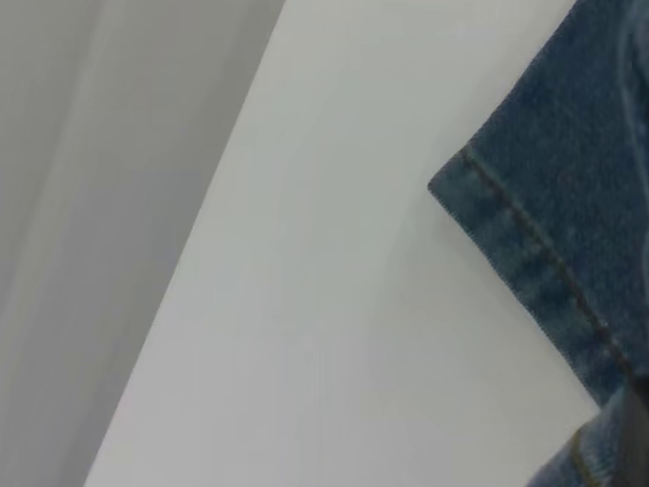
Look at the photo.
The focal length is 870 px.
The spot at pixel [19, 176] is how far from the camera? Answer: 37.0 cm
For this image, determine the depth of the spot at pixel [247, 210]. Answer: 30.4 cm
How far is the spot at pixel [421, 65] from me, looking through this camera? Answer: 26.6 cm
Checking: how far is the spot at pixel [398, 483] from my camera right now? Answer: 26.5 cm
